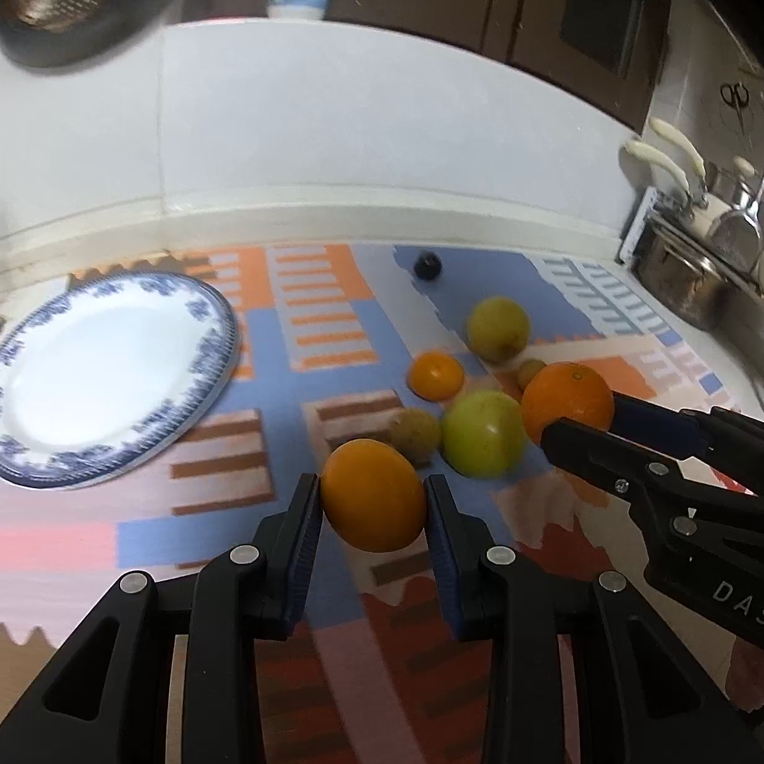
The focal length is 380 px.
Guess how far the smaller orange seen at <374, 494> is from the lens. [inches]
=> 4.1 inches.
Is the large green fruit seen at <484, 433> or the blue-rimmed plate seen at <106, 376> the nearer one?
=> Pretty sure it's the large green fruit.
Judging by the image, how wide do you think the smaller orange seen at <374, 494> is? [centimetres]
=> I'd say 3.1 centimetres.
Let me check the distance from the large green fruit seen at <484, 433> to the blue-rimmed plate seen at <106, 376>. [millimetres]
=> approx 242 millimetres
